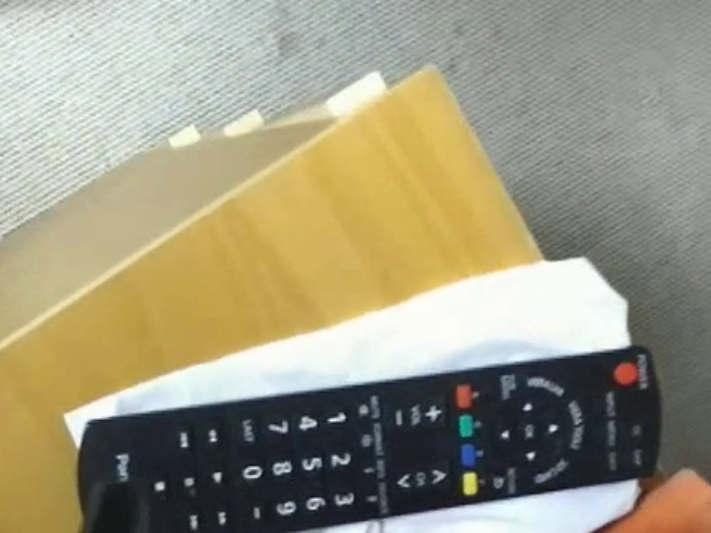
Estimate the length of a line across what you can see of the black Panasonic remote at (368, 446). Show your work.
Actual span ≈ 4.6 cm
Edges: (361, 386), (378, 516)
Apparent span = √((378 - 361)² + (516 - 386)²) = 131 px
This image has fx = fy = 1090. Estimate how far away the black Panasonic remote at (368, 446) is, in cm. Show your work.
Depth = focal length × actual span / apparent span = 1090 × 4.6 / 131 = 38.3 cm
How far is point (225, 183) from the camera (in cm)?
40.2
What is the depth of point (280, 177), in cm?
38.2
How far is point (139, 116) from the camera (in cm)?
112.9
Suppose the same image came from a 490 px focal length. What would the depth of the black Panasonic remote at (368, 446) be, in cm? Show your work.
Depth = focal length × actual span / apparent span = 490 × 4.6 / 131 = 17.2 cm
